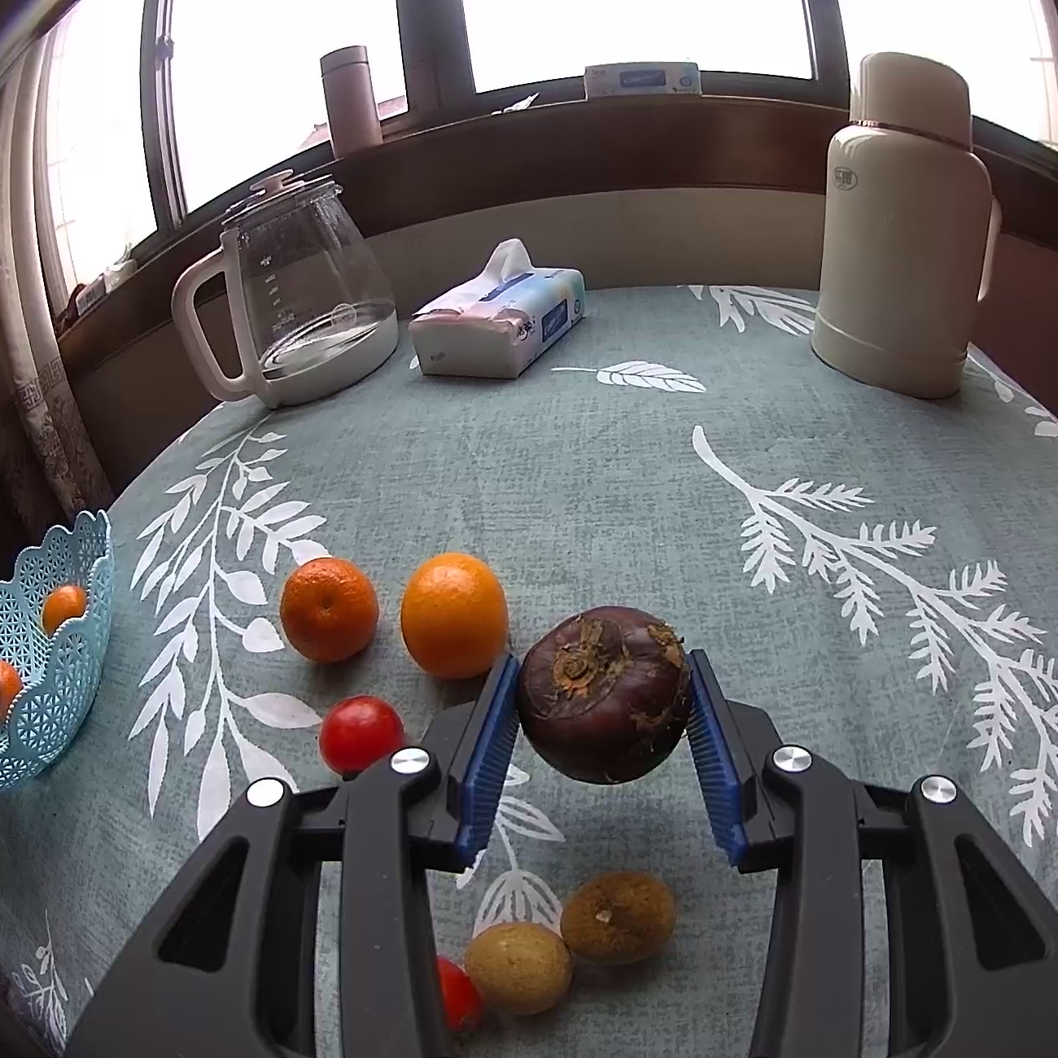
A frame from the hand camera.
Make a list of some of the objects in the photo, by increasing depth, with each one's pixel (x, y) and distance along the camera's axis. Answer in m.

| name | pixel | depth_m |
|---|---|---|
| small brown potato | [619, 917] | 0.090 |
| red cherry tomato | [357, 732] | 0.130 |
| orange fruit | [453, 615] | 0.154 |
| orange fruit | [330, 608] | 0.161 |
| white thermos jug | [912, 217] | 0.220 |
| tissue pack | [497, 322] | 0.315 |
| glass kettle | [312, 308] | 0.351 |

